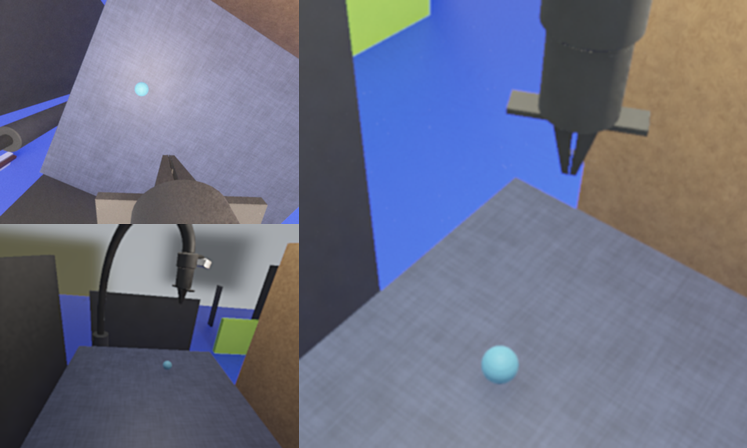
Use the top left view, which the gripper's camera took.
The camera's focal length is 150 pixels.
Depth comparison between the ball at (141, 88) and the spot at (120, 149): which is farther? spot at (120, 149)
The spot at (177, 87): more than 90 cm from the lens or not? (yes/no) no
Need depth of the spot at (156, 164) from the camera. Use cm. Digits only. 51.3
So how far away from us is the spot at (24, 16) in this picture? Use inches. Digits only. 21.9
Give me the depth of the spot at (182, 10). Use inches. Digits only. 15.1
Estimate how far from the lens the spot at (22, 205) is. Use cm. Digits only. 48.3
